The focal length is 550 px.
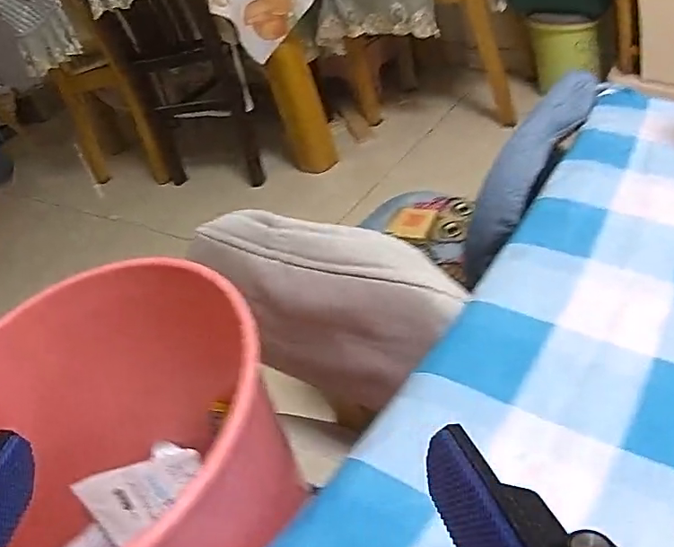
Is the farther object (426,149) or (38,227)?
(38,227)

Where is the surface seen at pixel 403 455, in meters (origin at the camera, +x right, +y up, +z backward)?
(0.031, -0.079, -0.233)

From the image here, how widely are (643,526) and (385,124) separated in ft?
4.993

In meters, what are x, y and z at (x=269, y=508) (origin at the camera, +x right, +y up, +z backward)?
(-0.027, -0.105, -0.231)

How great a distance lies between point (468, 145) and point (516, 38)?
441mm

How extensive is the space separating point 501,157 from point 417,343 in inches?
6.63

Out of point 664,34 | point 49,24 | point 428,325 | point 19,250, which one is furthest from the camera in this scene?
point 19,250

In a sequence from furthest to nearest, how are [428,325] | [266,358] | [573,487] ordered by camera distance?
[266,358]
[428,325]
[573,487]

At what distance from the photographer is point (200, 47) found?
4.200 ft

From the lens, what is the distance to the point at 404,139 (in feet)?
4.923

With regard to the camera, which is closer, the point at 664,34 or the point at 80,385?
the point at 80,385

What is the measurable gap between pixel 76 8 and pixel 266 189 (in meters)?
0.737

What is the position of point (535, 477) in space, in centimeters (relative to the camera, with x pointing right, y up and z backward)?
(8.5, -8.3, -20.9)

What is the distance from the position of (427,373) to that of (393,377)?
82 mm

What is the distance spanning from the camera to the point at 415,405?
0.253m

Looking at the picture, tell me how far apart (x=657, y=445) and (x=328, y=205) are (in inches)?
45.79

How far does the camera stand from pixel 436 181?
1.295m

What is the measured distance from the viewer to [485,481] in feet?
0.313

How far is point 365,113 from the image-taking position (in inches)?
63.41

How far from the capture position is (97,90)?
1700 mm

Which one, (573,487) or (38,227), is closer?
(573,487)

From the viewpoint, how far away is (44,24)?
1324 millimetres

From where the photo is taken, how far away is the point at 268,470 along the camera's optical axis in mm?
229
